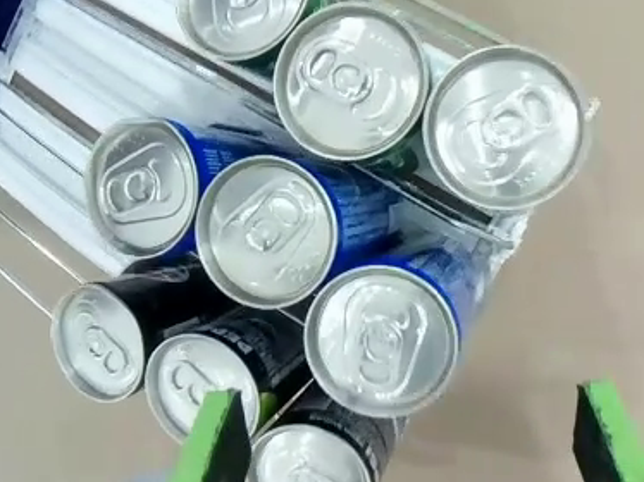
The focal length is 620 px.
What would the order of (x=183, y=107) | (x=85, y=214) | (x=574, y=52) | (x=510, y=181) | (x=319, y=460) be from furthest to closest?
(x=85, y=214), (x=183, y=107), (x=574, y=52), (x=319, y=460), (x=510, y=181)

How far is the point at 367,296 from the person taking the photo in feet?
0.660

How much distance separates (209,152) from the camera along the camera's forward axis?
0.226 m

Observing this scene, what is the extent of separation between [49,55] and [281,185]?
0.919ft

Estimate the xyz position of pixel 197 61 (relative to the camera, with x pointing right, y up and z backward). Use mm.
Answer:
(-78, 107, -362)

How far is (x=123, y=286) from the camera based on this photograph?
0.867 ft

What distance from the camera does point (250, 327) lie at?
0.263 metres

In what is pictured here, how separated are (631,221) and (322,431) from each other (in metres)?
0.199

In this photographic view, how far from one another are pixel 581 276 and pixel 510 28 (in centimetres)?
14.1

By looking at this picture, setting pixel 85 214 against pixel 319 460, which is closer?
pixel 319 460

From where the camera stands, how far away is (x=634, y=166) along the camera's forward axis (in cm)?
30.1

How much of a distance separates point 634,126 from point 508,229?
0.294 feet

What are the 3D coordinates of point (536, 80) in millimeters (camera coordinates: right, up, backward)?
(66, 50, -179)

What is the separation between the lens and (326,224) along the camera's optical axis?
8.12 inches

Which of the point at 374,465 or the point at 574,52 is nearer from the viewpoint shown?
the point at 374,465

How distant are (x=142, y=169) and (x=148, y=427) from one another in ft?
0.797

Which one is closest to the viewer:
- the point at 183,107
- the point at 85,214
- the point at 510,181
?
the point at 510,181

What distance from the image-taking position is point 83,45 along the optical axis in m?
0.385

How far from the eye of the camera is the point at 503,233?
0.314 m

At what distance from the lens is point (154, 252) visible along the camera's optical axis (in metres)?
0.226

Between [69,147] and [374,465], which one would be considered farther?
[69,147]

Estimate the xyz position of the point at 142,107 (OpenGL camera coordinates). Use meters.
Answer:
(-0.115, 0.082, -0.375)

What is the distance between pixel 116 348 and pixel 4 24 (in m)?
0.319
